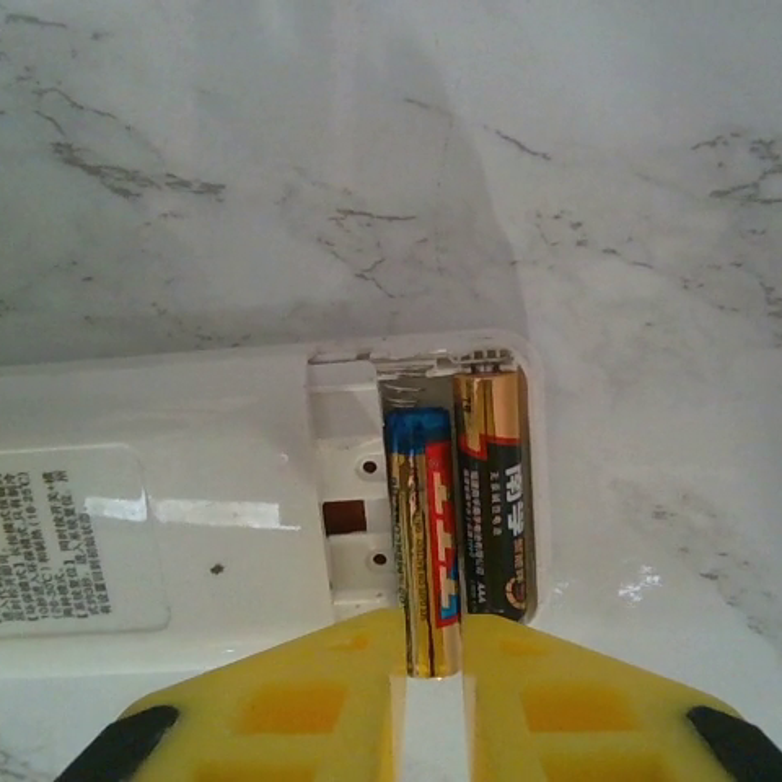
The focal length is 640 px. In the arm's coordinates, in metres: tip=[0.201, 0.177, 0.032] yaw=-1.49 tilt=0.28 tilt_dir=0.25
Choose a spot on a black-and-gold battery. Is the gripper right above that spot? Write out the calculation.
Black-and-gold battery: pixel (497, 497)
Where the gripper would land: (438, 616)
Offset right in the picture ≈ 0.010 m
Offset up in the picture ≈ 0.018 m
Picture right, in the arm's axes = (cos(yaw), sin(yaw)) = (cos(-1.49), sin(-1.49)) = (0.081, -0.997)
Picture up, in the arm's axes = (-sin(yaw), cos(yaw)) = (0.997, 0.081)
Move = offset right × picture right + offset up × picture up = 0.010 × (0.081, -0.997) + 0.018 × (0.997, 0.081) = (0.019, -0.009) m
Target = tip + move = (0.201, 0.177) + (0.019, -0.009) = (0.220, 0.168) m
Length of the move = √(0.019² + (-0.009)²) = 0.021 m
Lined up (within 0.02 m)? 0.021 ≥ 0.02, so no
